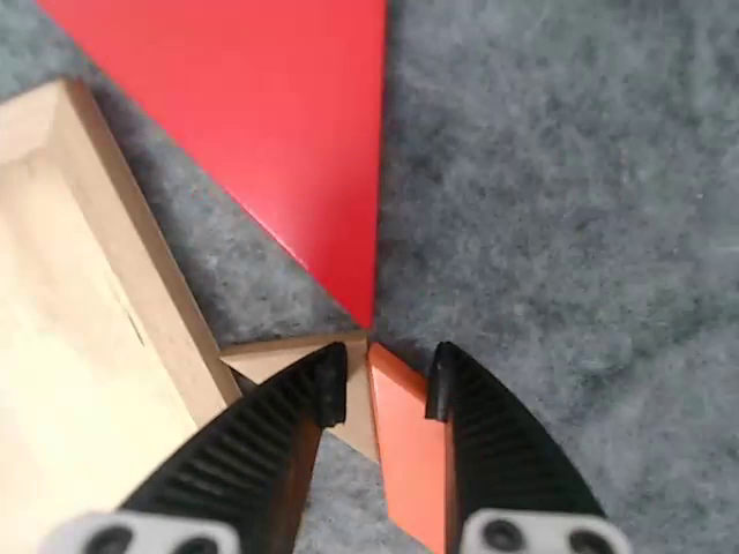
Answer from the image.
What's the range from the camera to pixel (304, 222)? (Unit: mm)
Around 109mm.
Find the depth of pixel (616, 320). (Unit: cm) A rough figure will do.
Depth: 12cm.
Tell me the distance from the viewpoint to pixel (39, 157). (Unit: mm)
Estimated at 112mm.
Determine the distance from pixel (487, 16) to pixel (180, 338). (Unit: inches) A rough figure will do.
4in or so.
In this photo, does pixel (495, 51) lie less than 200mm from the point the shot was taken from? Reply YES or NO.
YES
